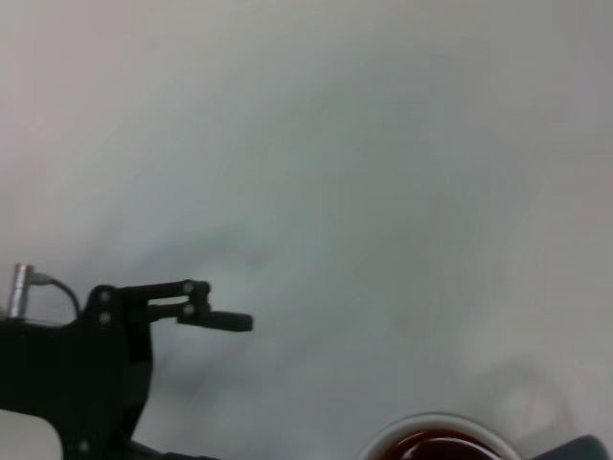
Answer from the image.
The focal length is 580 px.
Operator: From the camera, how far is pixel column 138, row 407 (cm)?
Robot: 26.0 centimetres.
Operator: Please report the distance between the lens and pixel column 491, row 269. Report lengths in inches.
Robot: 13.8 inches.
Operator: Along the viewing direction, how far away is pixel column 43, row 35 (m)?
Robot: 0.556 metres.
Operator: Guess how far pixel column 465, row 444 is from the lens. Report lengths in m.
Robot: 0.289 metres.
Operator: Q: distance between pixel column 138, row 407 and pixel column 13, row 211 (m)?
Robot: 0.277 metres.
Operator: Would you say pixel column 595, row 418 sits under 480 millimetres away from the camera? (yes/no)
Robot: Yes.
